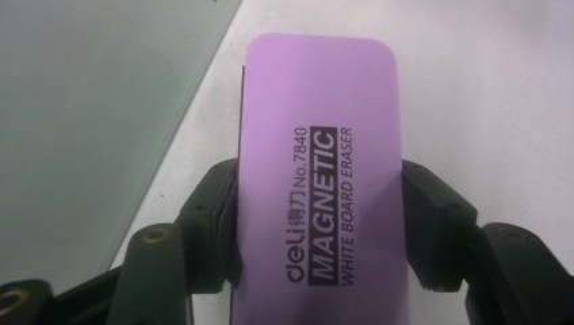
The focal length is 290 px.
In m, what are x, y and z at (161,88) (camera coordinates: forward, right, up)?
(0.121, -0.052, 0.031)

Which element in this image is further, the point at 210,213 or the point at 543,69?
the point at 543,69

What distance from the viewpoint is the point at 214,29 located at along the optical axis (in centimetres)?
12.9

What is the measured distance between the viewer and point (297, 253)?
0.073 meters

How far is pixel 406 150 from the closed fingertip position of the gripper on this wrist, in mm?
46

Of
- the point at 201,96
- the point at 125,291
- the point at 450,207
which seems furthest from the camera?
the point at 201,96

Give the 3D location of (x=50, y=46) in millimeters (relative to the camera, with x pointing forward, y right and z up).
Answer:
(123, -100, 49)

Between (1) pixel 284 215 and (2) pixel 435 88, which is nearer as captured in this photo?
(1) pixel 284 215

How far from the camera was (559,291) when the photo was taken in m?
0.048

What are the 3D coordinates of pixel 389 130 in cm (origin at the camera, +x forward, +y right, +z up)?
(8.3, 2.9, 0.9)

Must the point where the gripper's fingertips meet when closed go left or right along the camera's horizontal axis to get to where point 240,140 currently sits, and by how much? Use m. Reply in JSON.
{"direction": "left", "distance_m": 0.023}

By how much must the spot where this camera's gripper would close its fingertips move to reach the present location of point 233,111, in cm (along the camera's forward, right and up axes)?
(1.2, -3.3, 2.9)

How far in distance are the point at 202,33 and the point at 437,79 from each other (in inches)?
4.29

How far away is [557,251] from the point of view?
0.122 metres

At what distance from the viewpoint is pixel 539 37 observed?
5.72 inches

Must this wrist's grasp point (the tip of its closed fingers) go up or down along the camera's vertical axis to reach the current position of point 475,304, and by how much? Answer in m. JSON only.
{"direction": "down", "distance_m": 0.024}

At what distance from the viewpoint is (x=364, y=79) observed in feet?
0.280

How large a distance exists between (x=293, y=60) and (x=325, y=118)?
0.77 inches

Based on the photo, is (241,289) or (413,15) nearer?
(241,289)

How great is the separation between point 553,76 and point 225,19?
0.519 ft

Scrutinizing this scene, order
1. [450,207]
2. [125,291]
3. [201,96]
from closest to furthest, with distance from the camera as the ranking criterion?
1. [125,291]
2. [450,207]
3. [201,96]

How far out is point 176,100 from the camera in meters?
0.120

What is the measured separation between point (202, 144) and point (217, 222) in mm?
62

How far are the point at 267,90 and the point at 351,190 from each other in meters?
0.036

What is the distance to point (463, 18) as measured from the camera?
0.476 feet

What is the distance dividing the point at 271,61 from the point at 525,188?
12.4cm

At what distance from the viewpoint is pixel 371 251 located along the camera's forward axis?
0.076 meters
